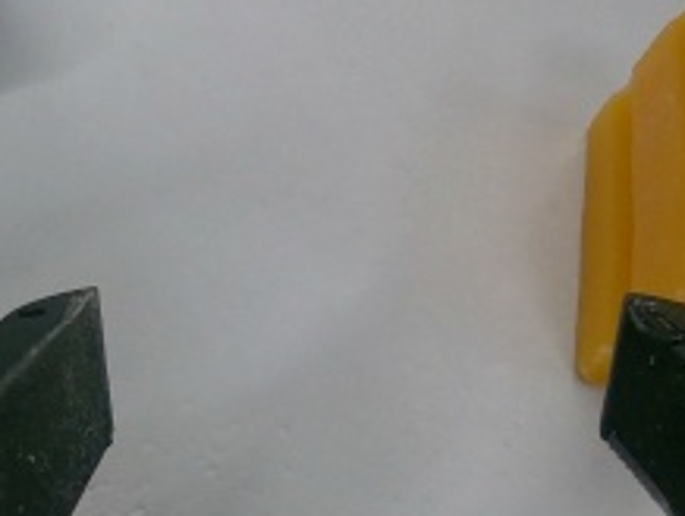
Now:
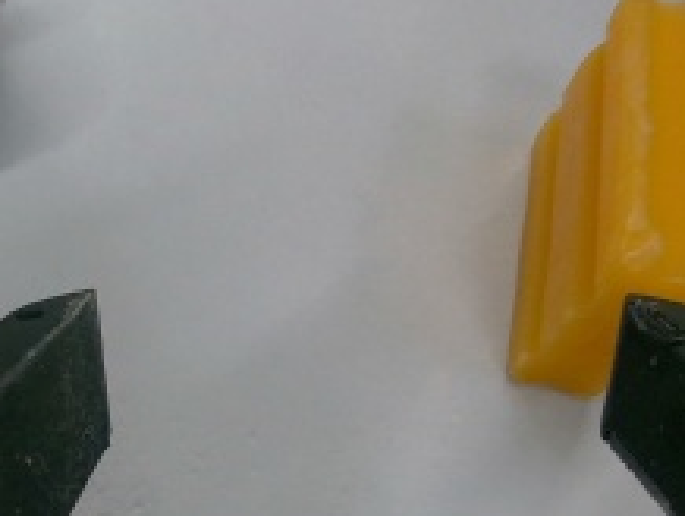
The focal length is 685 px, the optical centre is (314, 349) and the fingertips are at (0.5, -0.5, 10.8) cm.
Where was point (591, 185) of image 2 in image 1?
out of view
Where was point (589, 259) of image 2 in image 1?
out of view
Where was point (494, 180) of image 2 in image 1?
[549, 163]
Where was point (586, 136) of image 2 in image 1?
[680, 103]
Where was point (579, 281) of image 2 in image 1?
out of view
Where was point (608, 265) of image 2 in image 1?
out of view
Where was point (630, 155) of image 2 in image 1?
out of view
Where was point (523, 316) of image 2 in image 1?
[595, 306]
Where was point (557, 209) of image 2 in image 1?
[641, 186]
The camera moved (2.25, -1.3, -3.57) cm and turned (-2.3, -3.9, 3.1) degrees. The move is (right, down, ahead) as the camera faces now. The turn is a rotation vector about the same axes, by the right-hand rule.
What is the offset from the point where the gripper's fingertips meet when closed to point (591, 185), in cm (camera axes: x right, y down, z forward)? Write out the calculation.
Match in image 1: out of view, so can't triangulate
Estimated depth ≈ 19.0 cm
Right of the camera = (x - centre x) × depth / focal length = (591 - 314) × 19.0 / 685 = 7.7 cm
Down from the camera = (y - centre y) × depth / focal length = (185 - 349) × 19.0 / 685 = -4.5 cm
Offset = (right, down, depth) - fingertips = (7.7, -4.5, 19.0) - (0.5, -0.5, 10.8) = (7.2, -4.0, 8.2) cm
Between the fingers? no
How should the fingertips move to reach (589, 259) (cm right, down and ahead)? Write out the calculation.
Match in image 1: out of view, so can't triangulate
Estimated depth ≈ 17.6 cm
Right of the camera = (x - centre x) × depth / focal length = (589 - 314) × 17.6 / 685 = 7.1 cm
Down from the camera = (y - centre y) × depth / focal length = (259 - 349) × 17.6 / 685 = -2.3 cm
Offset = (right, down, depth) - fingertips = (7.1, -2.3, 17.6) - (0.5, -0.5, 10.8) = (6.6, -1.8, 6.8) cm
Between the fingers? no
